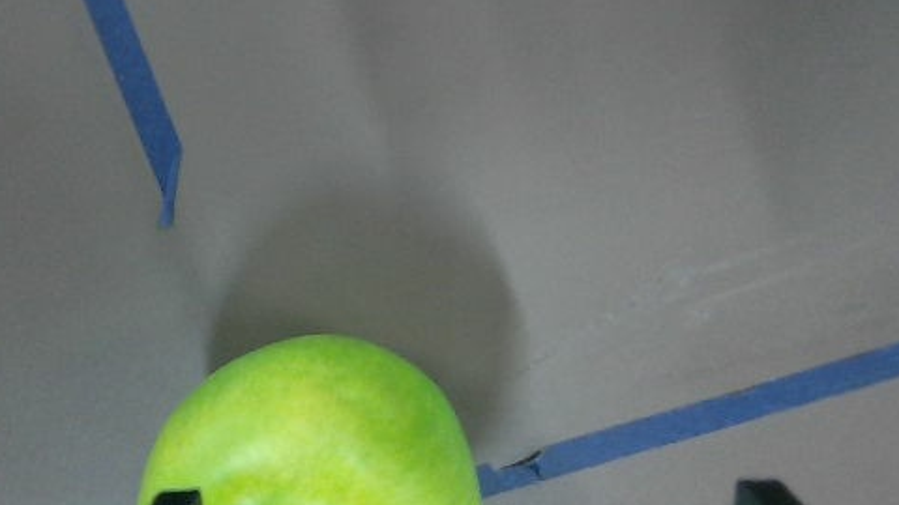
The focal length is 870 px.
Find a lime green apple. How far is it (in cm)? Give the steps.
Position in the image: (323, 447)
Opposite edges: (143, 487), (476, 487)
Apparent size = 476 − 143 = 333 px
Physical size ≈ 7.7 cm
Distance from the camera = focal length × physical size ÷ apparent size = 870 × 7.7 ÷ 333 = 20.1 cm
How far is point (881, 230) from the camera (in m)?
0.227
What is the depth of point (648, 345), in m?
0.236
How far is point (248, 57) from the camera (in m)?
0.225
